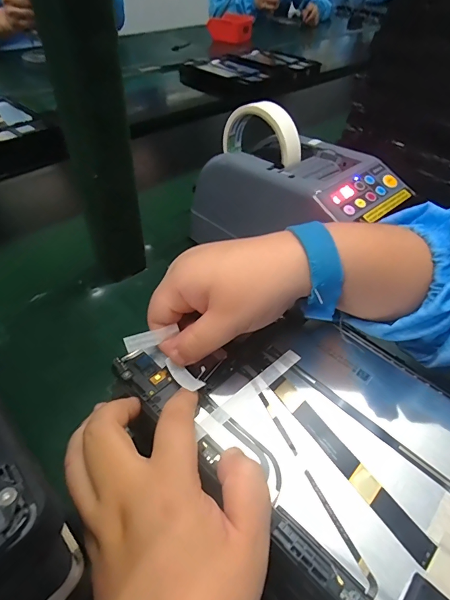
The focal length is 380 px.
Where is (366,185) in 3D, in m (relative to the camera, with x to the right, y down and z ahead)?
(0.123, -0.100, 0.328)

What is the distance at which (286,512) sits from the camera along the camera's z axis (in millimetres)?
188

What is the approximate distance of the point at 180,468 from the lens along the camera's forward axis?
0.17 metres

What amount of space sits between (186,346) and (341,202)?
181mm

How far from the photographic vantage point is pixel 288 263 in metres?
0.21

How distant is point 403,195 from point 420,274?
0.467ft

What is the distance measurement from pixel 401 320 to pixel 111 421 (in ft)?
0.59

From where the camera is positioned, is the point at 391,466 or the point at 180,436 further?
the point at 391,466

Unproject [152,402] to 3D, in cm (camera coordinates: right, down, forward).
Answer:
(-4.4, 6.2, 22.8)

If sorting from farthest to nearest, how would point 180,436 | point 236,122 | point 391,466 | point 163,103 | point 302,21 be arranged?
point 302,21 → point 163,103 → point 236,122 → point 391,466 → point 180,436

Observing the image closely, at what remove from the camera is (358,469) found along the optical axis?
8.18 inches

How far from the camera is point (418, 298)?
0.23 m

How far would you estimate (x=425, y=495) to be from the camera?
0.658 ft

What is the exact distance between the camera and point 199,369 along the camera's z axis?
9.50 inches

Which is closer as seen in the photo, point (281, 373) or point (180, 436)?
point (180, 436)

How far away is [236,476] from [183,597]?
0.05 m

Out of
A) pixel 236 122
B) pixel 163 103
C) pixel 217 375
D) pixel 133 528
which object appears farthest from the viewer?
pixel 163 103

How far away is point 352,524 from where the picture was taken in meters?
0.19

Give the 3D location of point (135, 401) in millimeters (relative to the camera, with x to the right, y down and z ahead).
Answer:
(-53, 60, 222)

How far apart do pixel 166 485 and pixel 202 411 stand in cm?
6.3

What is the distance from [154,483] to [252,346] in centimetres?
12.0

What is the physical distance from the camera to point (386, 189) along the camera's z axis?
335 mm

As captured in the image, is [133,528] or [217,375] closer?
[133,528]
